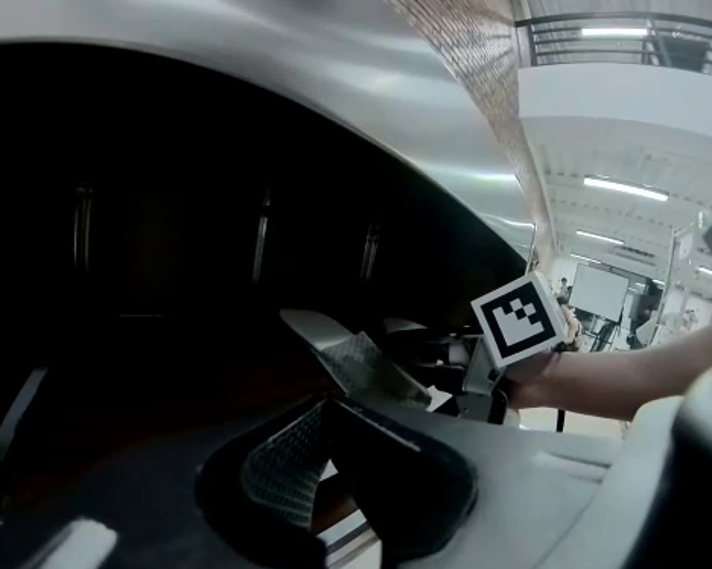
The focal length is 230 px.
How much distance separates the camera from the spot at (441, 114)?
10.7 centimetres.
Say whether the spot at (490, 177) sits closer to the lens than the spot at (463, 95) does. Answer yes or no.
No.
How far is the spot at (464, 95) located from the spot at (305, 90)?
12.0 centimetres.
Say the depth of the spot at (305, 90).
5.9 centimetres.
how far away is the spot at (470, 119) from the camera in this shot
12.8 centimetres.
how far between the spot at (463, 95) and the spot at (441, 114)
3.6 centimetres.
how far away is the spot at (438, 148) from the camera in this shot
11.3 centimetres.
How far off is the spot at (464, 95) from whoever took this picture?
11.8 centimetres.
